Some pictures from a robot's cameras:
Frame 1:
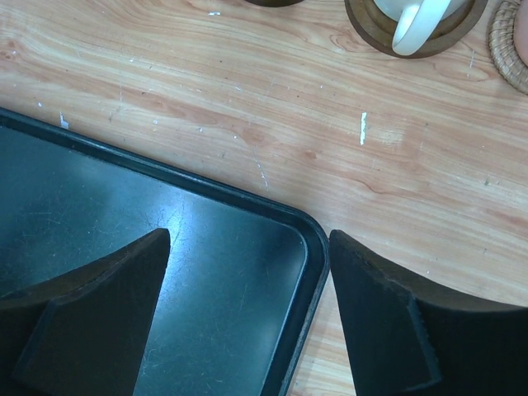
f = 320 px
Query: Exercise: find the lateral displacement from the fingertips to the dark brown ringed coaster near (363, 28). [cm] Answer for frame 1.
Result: right: 8.6 centimeters
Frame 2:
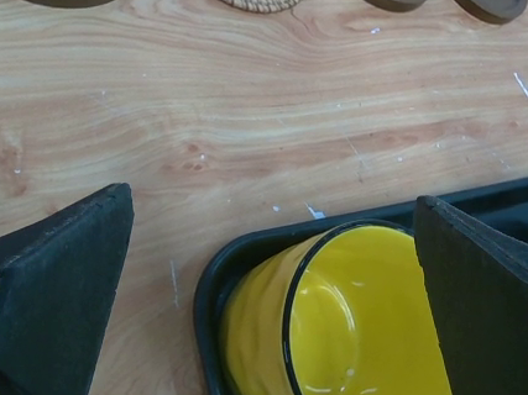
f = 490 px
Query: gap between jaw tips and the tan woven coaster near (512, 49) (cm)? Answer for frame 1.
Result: 26.0 centimeters
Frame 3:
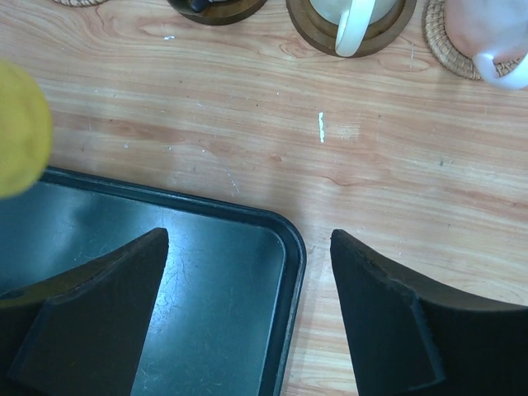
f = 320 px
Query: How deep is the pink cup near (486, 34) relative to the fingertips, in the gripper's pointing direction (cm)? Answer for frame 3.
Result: 15.5 centimeters
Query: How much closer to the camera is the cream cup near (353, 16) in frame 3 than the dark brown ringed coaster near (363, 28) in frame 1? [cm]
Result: 5.3 centimeters
